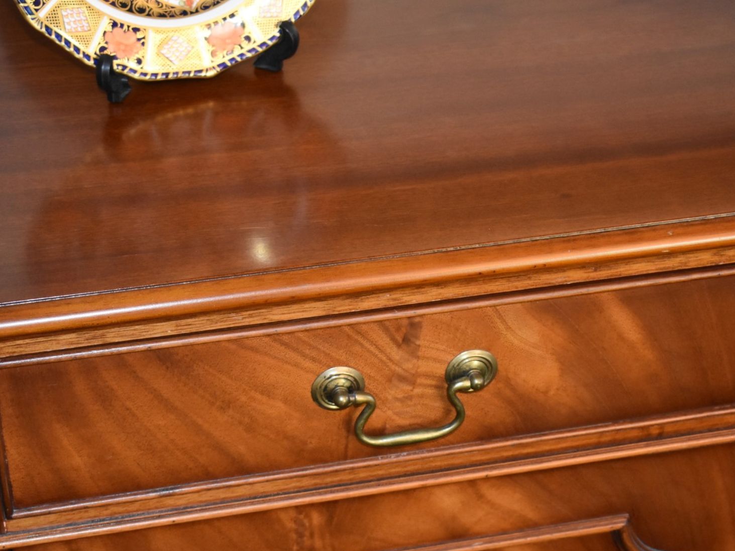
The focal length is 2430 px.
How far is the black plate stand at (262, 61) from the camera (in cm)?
152.9
